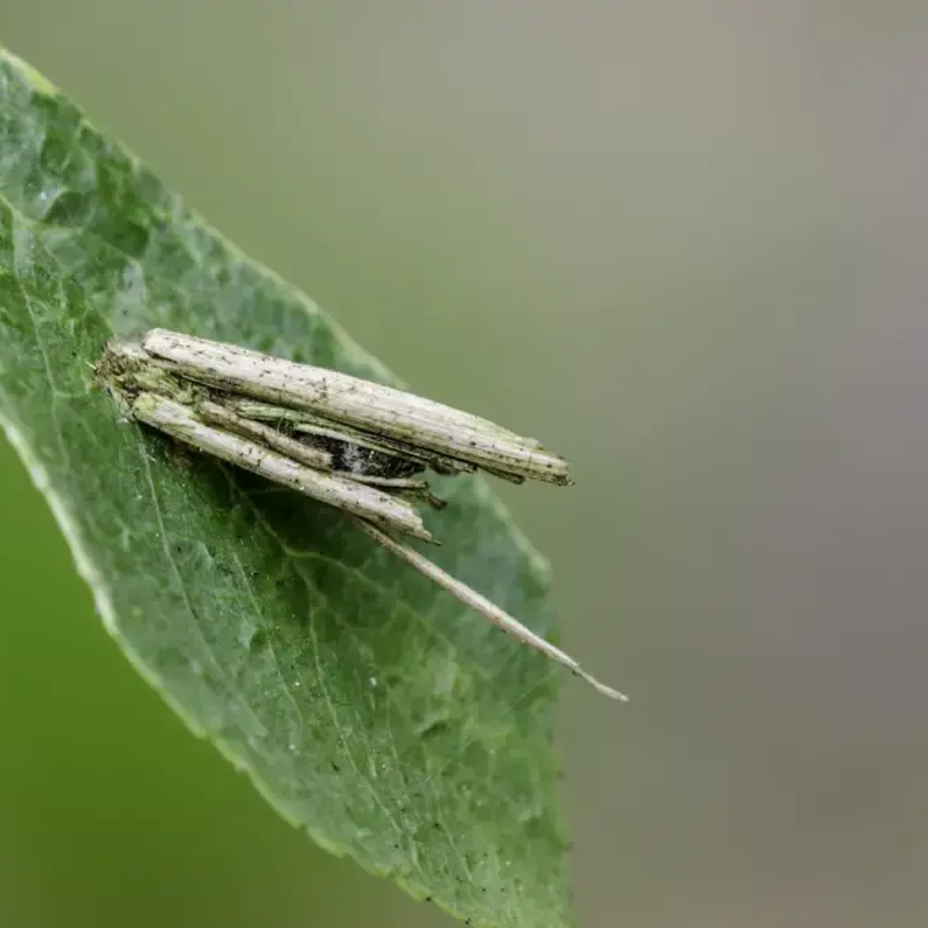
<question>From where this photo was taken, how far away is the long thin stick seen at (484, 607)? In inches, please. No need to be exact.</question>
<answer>Around 1 inch.</answer>
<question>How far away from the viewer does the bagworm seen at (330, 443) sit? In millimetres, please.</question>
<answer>I'd estimate 25 millimetres.</answer>
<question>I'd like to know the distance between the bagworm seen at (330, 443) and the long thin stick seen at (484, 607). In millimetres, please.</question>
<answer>approx 5 millimetres</answer>
